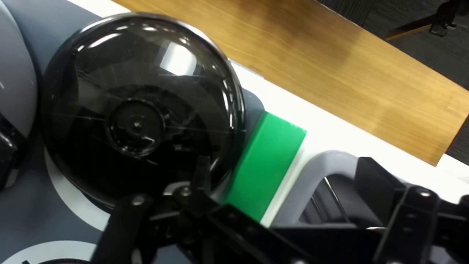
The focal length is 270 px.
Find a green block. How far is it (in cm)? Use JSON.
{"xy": [266, 165], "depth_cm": 16.7}
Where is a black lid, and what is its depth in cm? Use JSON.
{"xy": [142, 91], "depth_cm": 15.3}
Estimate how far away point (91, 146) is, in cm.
15.8
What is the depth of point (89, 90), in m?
0.151
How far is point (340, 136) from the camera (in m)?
0.183
